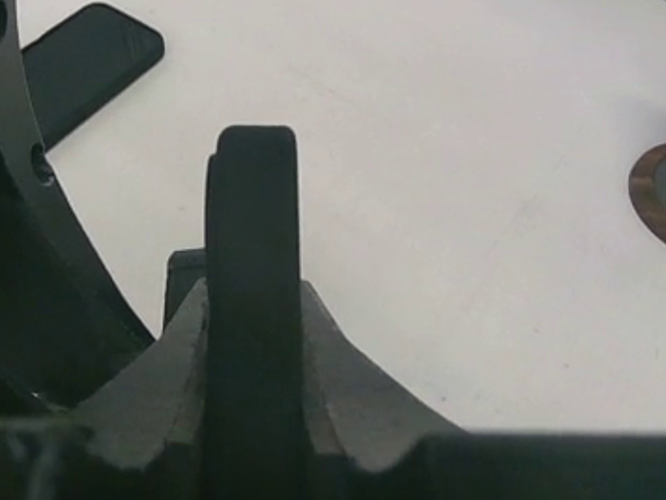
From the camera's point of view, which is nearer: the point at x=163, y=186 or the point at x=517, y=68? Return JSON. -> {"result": "point at x=163, y=186"}
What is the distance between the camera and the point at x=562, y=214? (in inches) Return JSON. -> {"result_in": 18.3}
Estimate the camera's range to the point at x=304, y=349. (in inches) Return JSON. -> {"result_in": 4.2}
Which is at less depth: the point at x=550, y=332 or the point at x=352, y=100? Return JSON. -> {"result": "point at x=550, y=332"}
